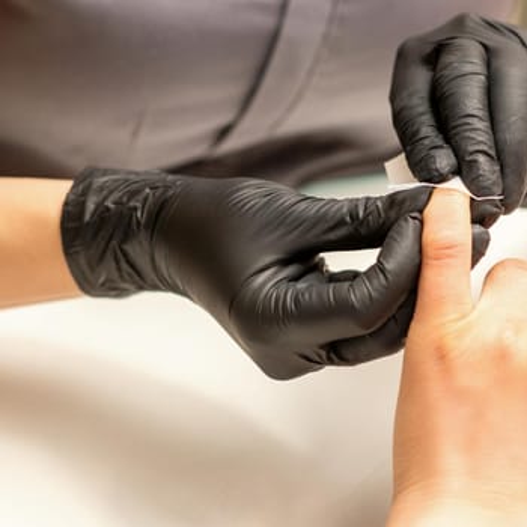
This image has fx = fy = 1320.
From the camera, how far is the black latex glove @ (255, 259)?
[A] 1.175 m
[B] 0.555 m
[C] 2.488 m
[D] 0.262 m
[B] 0.555 m
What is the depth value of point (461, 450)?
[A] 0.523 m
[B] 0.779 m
[A] 0.523 m
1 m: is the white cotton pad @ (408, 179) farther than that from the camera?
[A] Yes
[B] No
[B] No
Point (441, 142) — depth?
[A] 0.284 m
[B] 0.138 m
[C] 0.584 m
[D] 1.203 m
[C] 0.584 m
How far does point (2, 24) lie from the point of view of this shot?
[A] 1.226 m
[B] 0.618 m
[B] 0.618 m
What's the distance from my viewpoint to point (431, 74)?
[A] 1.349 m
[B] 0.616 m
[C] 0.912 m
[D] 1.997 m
[B] 0.616 m
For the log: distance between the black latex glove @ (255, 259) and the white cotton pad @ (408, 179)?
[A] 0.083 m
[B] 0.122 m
[A] 0.083 m
